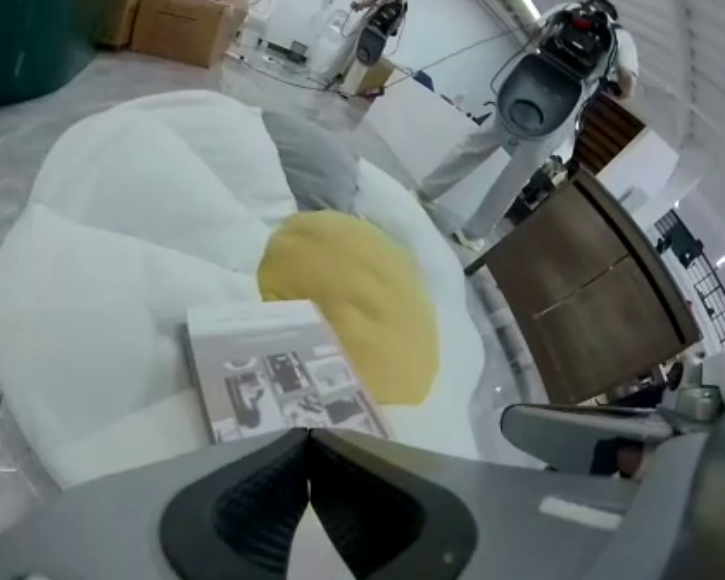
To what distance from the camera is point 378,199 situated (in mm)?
617

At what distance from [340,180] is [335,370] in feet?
1.50

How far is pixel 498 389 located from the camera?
3.130 feet

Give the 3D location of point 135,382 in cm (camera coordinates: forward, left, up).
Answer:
(17.4, 20.3, -8.4)

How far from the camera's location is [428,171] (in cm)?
174.2

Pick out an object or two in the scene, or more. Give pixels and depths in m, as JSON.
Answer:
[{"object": "book", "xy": [282, 370], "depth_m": 0.235}, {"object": "white seat", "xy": [100, 263], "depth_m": 0.194}]

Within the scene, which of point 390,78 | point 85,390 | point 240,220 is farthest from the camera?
point 390,78

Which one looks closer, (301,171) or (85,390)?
(85,390)

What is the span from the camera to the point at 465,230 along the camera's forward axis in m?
1.65

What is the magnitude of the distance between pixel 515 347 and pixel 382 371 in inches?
45.73

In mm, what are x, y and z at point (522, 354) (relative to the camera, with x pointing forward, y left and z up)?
(1242, -806, -307)

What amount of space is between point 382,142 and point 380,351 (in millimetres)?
2110

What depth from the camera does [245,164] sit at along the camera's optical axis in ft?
1.40

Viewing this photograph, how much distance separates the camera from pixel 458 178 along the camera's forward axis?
1.59 metres

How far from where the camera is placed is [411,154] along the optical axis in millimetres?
1876

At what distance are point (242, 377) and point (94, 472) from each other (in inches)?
6.23

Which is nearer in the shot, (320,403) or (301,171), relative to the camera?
(320,403)

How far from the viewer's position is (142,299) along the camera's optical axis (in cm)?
21.4
